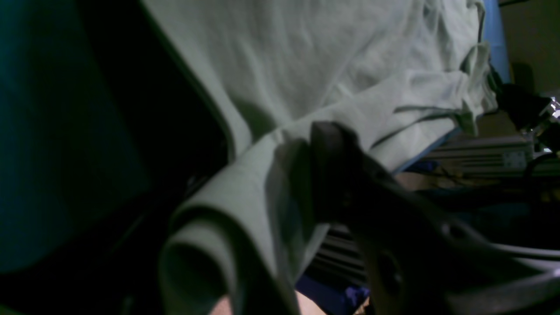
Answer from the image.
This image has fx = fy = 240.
Operator: Not the pixel distance, the real one: how far is the surface at 457,161 from the surface at 491,173? Tell me briefly.
Robot: roughly 10.3 centimeters
Operator: Checking: how far is the surface at 488,180 from my camera right now? Tell me briefly.
Robot: 81.5 centimeters.
Operator: Using depth, how far is the surface at 496,153 from the surface at 488,180? Tell me briefly.
Robot: Roughly 11.5 centimeters in a straight line.
Operator: Camera distance of the surface at 457,161? Tell me briefly.
Robot: Approximately 85.6 centimeters.
